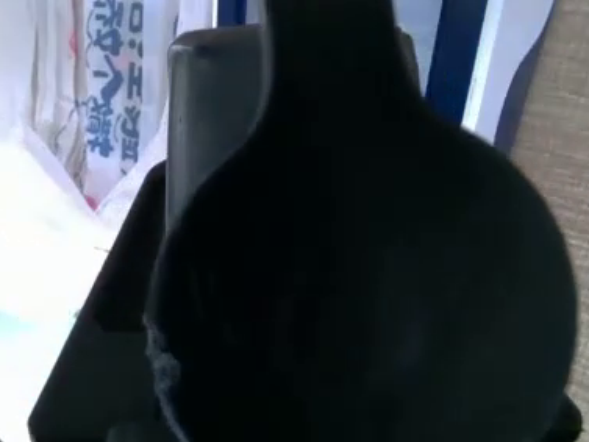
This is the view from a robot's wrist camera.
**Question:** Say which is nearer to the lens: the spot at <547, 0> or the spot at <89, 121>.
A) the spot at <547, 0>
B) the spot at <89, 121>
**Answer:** A

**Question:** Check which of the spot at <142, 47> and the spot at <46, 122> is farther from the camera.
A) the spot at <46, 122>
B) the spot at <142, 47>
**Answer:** A

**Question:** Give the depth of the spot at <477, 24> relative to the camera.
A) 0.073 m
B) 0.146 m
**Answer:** B

